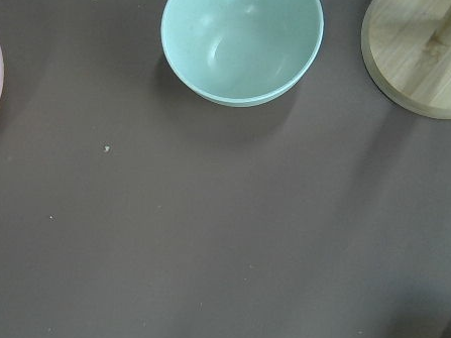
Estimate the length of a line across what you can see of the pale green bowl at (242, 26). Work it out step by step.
Real size ≈ 13.3 cm
Edges: (161, 35), (322, 35)
Apparent size = 322 - 161 = 161 px
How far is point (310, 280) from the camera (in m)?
0.402
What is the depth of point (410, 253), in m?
0.397
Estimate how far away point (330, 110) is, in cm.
42.5
